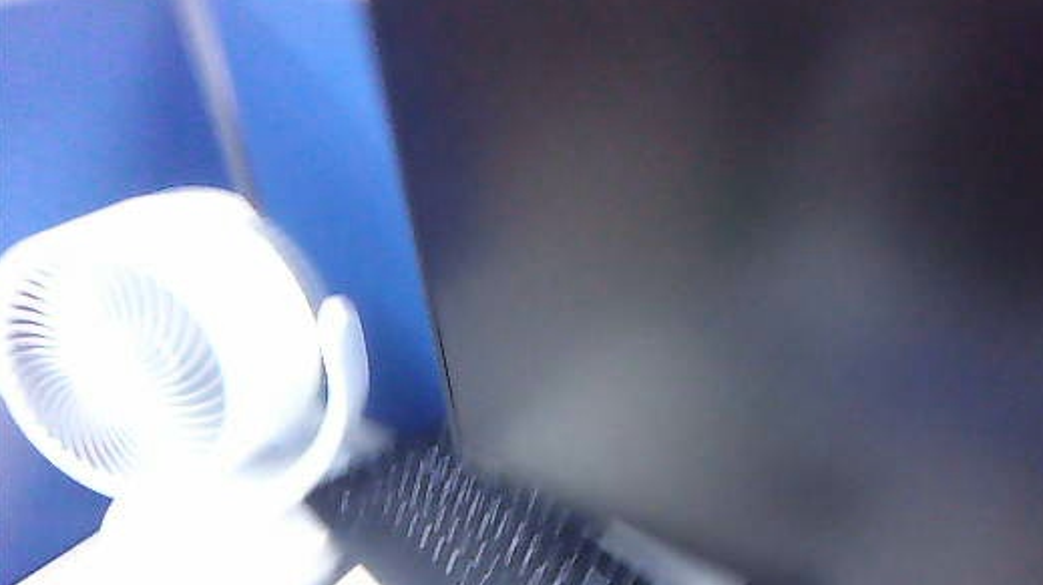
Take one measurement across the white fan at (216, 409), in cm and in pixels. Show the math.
Real span ≈ 28.6 cm
Endpoints: (82, 218), (293, 519)
Apparent span = √((293 - 82)² + (519 - 218)²) = 368 px
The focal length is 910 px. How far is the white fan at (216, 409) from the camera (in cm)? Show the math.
Distance = focal length × real span / apparent span = 910 × 28.6 / 368 = 70.7 cm
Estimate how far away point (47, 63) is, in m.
0.634
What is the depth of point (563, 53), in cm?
38.8
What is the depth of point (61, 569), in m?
0.746
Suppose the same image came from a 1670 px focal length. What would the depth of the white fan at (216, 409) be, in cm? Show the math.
Distance = focal length × real span / apparent span = 1670 × 28.6 / 368 = 129.8 cm
